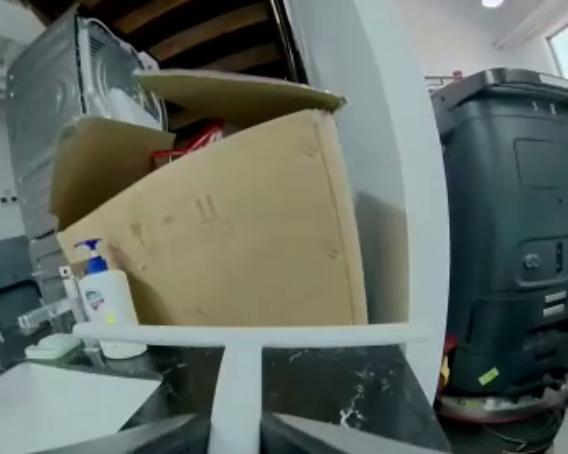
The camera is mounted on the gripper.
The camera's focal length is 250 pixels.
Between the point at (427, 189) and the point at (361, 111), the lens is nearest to the point at (427, 189).
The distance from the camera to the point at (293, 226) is 31.2 centimeters.
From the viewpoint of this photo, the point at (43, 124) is 65.1 centimeters away.
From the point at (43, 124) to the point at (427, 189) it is 118.1 centimeters.
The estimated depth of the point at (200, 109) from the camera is 42.7 centimeters.
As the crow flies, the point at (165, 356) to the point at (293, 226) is 26.9 centimeters.
